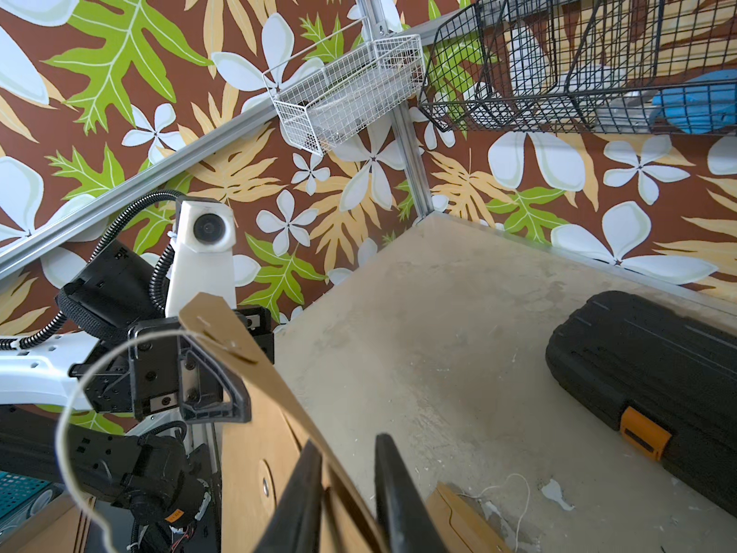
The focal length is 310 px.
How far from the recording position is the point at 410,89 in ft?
2.018

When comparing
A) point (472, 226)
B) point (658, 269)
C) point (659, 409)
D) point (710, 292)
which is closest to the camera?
point (659, 409)

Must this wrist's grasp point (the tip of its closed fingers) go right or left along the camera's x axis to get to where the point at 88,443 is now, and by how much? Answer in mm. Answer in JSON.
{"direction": "left", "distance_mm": 364}

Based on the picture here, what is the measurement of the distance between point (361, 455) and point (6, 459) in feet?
1.375

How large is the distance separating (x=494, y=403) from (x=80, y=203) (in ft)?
2.464

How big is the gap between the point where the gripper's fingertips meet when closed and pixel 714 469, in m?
0.389

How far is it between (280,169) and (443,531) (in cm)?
66.3

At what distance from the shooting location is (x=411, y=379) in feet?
1.768

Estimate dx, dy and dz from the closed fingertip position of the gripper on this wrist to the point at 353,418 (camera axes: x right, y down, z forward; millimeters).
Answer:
(-20, 172, 426)

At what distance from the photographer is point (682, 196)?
1.473 feet

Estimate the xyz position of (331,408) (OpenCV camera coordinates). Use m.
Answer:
(-0.068, 0.219, 0.547)

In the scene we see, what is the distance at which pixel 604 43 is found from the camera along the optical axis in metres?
0.404

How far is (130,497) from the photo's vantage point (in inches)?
15.55

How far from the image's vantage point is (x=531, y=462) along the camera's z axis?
0.398 m

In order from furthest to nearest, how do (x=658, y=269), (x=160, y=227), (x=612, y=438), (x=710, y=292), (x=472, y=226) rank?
(x=472, y=226), (x=160, y=227), (x=658, y=269), (x=710, y=292), (x=612, y=438)

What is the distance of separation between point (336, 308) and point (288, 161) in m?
0.337

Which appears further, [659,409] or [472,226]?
[472,226]

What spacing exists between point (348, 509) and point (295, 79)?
0.728 metres

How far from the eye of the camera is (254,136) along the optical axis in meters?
0.636

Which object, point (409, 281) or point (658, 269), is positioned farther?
point (409, 281)

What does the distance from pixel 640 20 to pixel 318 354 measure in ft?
2.151

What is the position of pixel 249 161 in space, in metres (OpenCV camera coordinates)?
(-0.257, -0.231, 0.647)

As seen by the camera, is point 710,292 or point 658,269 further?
point 658,269

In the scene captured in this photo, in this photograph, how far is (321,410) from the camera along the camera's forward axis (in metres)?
0.552

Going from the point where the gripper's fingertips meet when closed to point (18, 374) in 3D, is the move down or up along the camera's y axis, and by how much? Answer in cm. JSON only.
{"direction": "down", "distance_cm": 3.1}

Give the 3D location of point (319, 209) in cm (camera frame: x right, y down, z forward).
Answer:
(-12.6, -15.8, 77.8)

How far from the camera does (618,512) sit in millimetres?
343
